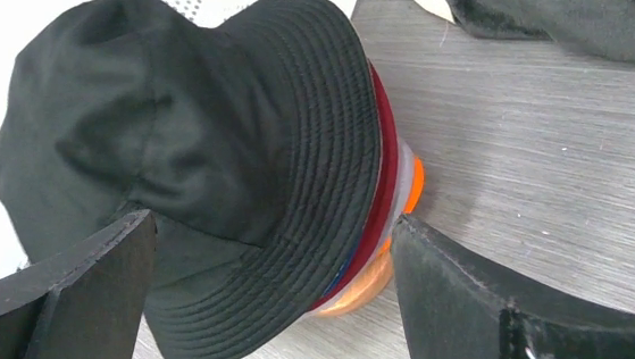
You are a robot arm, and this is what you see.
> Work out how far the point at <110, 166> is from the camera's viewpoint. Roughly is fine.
Around 230 millimetres
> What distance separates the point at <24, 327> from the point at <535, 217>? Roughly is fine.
Around 353 millimetres
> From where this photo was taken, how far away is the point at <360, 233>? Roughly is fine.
Around 295 millimetres
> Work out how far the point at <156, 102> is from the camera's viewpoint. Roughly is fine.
Around 227 millimetres
